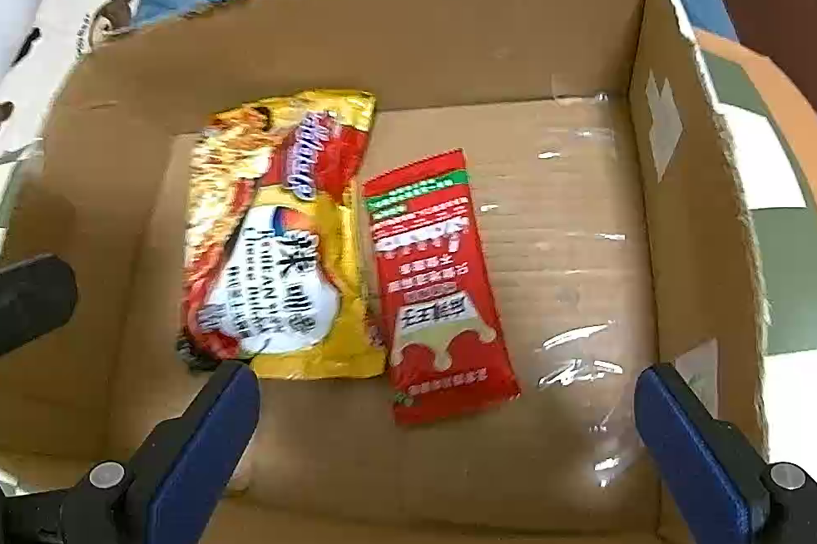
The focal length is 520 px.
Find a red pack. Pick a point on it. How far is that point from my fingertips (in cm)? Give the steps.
Where the fingertips would meet: at (448, 364), depth ≈ 12.9 cm
Red pack: at (450, 365), depth ≈ 23.0 cm
Forward = object depth − fingertip depth = 23.0 − 12.9 = 10.1 cm
Right of the fingertips ≈ 0.2 cm
Down from the fingertips ≈ 2.9 cm
Total distance = √(forward² + right² + down²) = √(10.1² + 0.2² + 2.9²) = 10.5 cm
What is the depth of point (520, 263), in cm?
25.6
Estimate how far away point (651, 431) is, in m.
0.100
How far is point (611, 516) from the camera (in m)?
0.195
